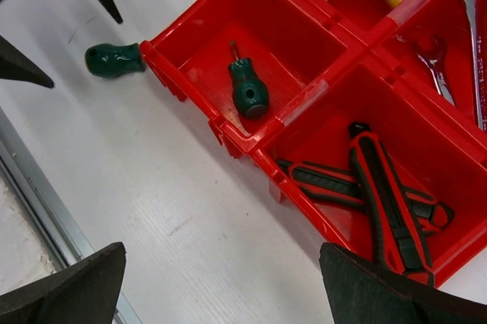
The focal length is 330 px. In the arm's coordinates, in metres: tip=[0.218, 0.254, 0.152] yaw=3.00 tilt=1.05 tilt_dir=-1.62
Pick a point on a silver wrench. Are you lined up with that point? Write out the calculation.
Silver wrench: pixel (434, 57)
Going straight down, the gripper lands at: (251, 260)
Offset right in the picture ≈ 0.181 m
Offset up in the picture ≈ 0.188 m
Picture right, in the arm's axes = (cos(yaw), sin(yaw)) = (cos(3.00), sin(3.00)) = (-0.990, 0.141)
Picture up, in the arm's axes = (-sin(yaw), cos(yaw)) = (-0.141, -0.990)
Move = offset right * picture right + offset up * picture up = 0.181 * (-0.990, 0.141) + 0.188 * (-0.141, -0.990) = (-0.206, -0.161) m
Target = tip + move = (0.218, 0.254) + (-0.206, -0.161) = (0.012, 0.093) m
Distance to move = sqrt((-0.206)^2 + (-0.161)^2) = 0.261 m
Lined up (within 0.02 m)? 0.261 >= 0.02, so no
